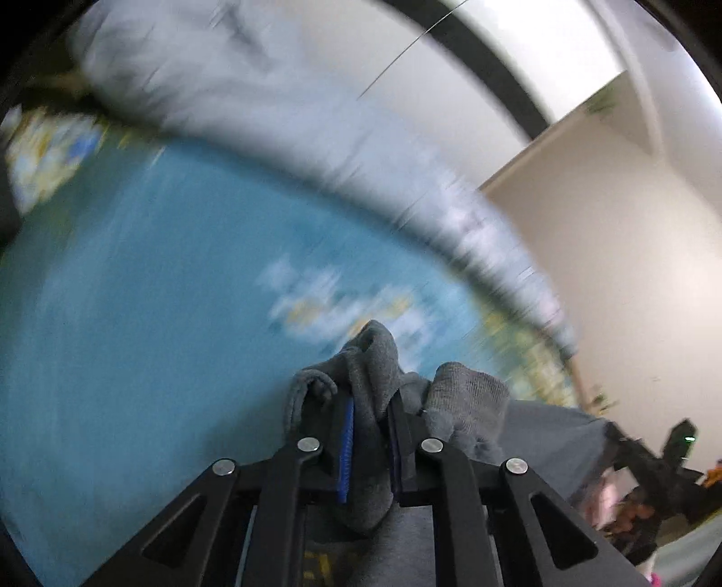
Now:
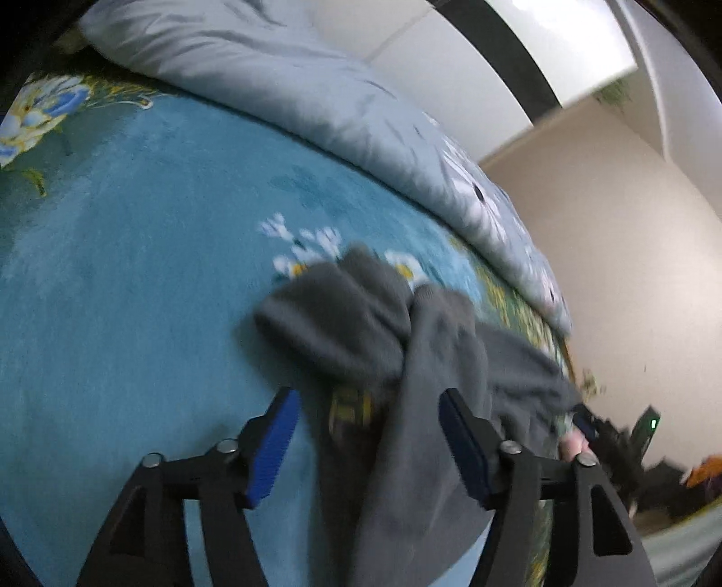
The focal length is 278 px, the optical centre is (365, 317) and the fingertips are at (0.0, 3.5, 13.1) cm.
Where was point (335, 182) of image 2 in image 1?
[332, 224]
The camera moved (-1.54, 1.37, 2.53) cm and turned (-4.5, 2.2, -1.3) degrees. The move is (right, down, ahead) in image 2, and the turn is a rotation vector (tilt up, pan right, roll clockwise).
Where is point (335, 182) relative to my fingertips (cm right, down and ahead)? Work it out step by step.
Same point in image 1: (332, 224)
Lens distortion: too large to triangulate
Estimated depth ≈ 28.9 cm
Right of the camera ≈ -3.5 cm
Down from the camera ≈ -15.4 cm
From the fingertips = (right, down, depth) - fingertips = (-3.5, -15.4, 28.9) - (0.0, 3.5, 13.1) = (-3.5, -18.9, 15.8) cm
Is that point where the fingertips would close? no
